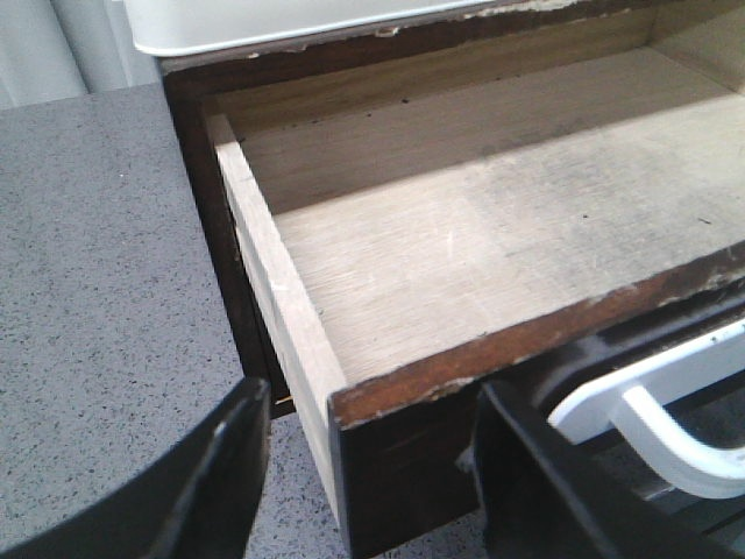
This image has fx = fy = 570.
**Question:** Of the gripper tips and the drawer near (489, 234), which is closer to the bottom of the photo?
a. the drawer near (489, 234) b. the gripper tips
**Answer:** b. the gripper tips

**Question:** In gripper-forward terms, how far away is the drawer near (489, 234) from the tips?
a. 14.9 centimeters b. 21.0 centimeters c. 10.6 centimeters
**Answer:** a. 14.9 centimeters

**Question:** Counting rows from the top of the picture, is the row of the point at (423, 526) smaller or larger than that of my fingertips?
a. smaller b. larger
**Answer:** b. larger

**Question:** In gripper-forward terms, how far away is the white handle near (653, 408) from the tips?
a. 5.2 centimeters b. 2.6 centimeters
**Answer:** b. 2.6 centimeters

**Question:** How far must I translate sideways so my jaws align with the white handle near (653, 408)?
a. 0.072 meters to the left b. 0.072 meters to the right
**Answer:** b. 0.072 meters to the right

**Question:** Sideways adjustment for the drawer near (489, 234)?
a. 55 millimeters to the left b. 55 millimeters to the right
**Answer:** b. 55 millimeters to the right

